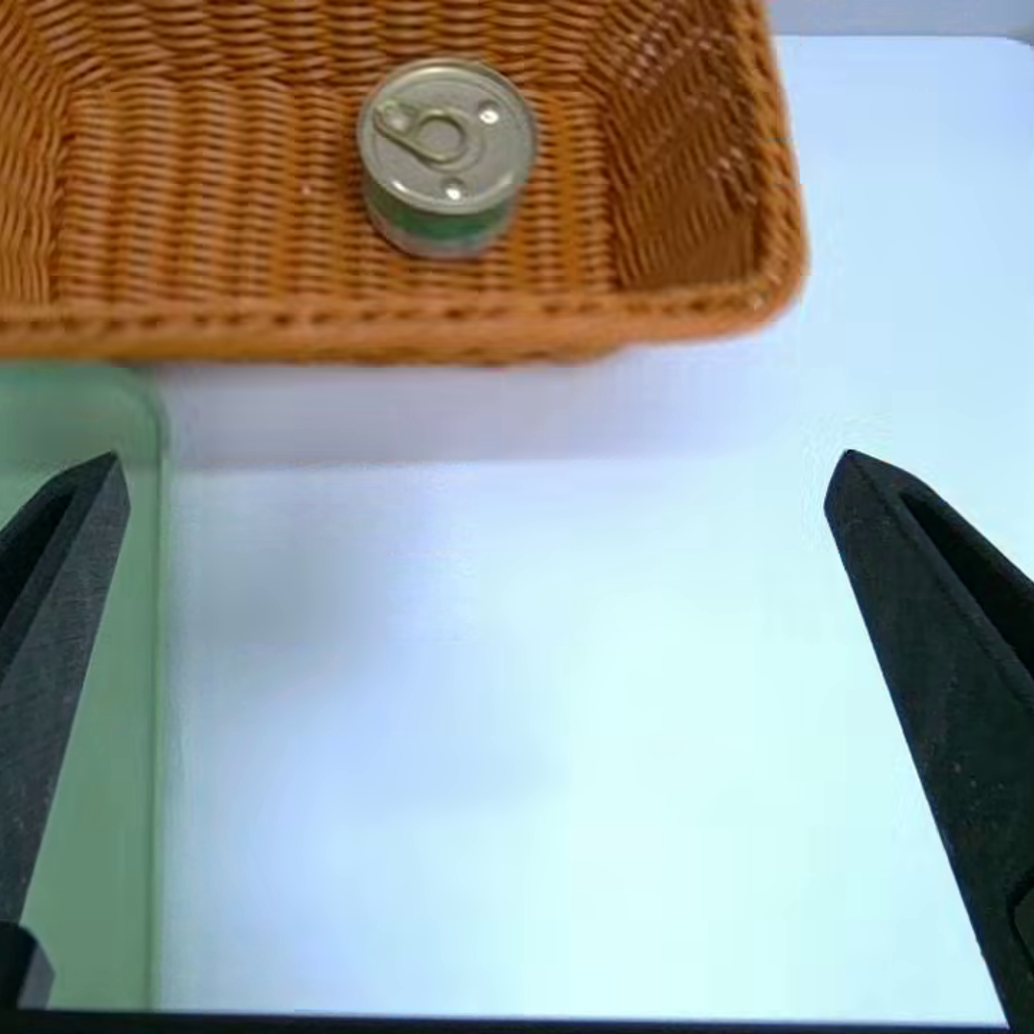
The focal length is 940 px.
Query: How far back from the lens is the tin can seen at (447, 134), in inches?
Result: 13.9
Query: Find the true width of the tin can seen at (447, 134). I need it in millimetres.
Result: 64
